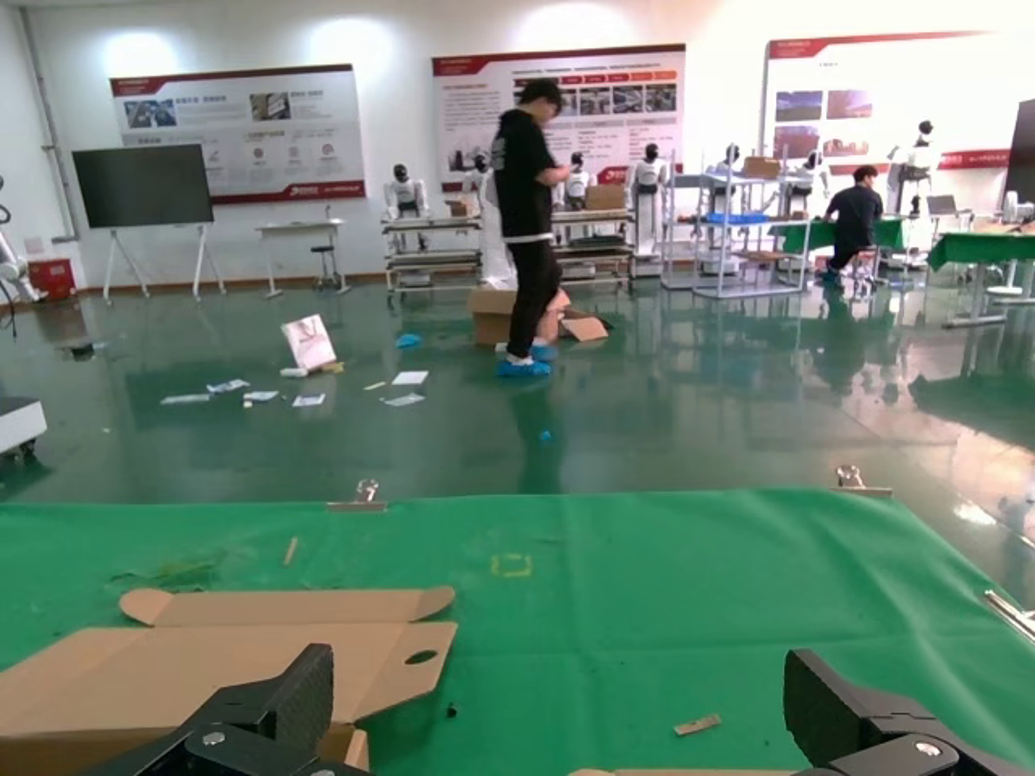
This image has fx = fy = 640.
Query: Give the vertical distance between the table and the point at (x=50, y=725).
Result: It's 4 cm up.
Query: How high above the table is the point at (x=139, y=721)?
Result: It's 4 cm up.
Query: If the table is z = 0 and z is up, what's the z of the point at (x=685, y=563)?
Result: It's 0 cm up.
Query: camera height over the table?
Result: It's 34 cm up.
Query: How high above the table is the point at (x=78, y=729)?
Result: Its height is 4 cm.
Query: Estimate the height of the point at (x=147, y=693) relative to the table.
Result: It's 3 cm up.
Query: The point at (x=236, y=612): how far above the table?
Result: It's 0 cm up.
